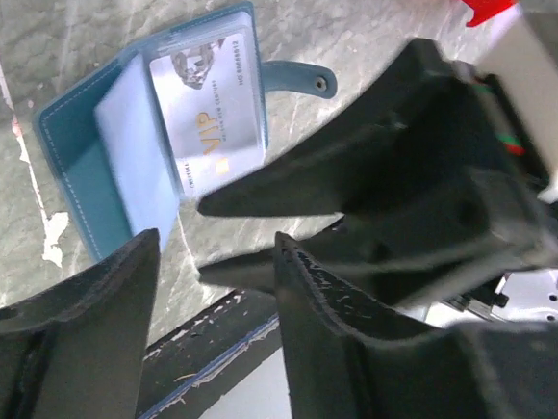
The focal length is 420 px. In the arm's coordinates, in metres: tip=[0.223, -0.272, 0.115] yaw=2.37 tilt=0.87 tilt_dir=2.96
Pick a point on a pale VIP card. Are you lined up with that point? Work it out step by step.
Pale VIP card: at (201, 76)
Where the gripper would land if lowered vertically: (127, 187)
Gap right in the image: about 0.061 m
Gap up in the image: about 0.039 m
Image right, in the arm's axes = (cos(yaw), sin(yaw)) = (cos(2.37), sin(2.37)) = (-0.717, 0.697)
Image up, in the arm's axes = (-sin(yaw), cos(yaw)) = (-0.697, -0.717)
Move = gap right * image right + gap up * image up = 0.061 * (-0.717, 0.697) + 0.039 * (-0.697, -0.717) = (-0.071, 0.015) m
Goal = tip + move = (0.223, -0.272) + (-0.071, 0.015) = (0.152, -0.257) m
Distance to move = sqrt((-0.071)^2 + 0.015^2) = 0.073 m
Lined up (within 0.02 m)? 0.073 >= 0.02, so no
